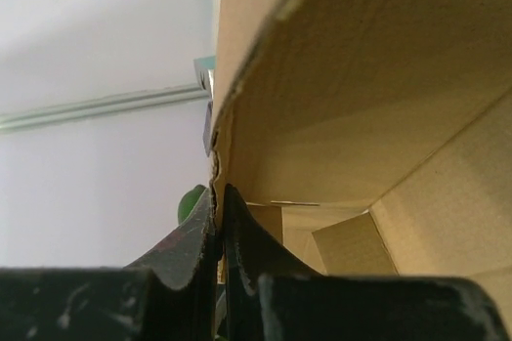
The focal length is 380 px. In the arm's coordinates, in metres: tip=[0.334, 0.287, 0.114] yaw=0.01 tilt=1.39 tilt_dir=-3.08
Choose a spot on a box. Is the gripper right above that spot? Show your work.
Box: at (379, 101)
Where the gripper would land: (442, 159)
Gap right in the picture ~ -0.008 m
Gap up in the picture ~ 0.034 m
Picture right, in the arm's axes = (cos(yaw), sin(yaw)) = (cos(0.01), sin(0.01)) = (1.000, 0.010)
Picture up, in the arm's axes = (-sin(yaw), cos(yaw)) = (-0.010, 1.000)
Move = gap right * picture right + gap up * picture up = -0.008 * (1.000, 0.010) + 0.034 * (-0.010, 1.000) = (-0.008, 0.034) m
Goal = tip + move = (0.334, 0.287) + (-0.008, 0.034) = (0.326, 0.321) m
Distance to move = sqrt((-0.008)**2 + 0.034**2) = 0.035 m
Lined up (within 0.02 m)? 0.035 >= 0.02, so no
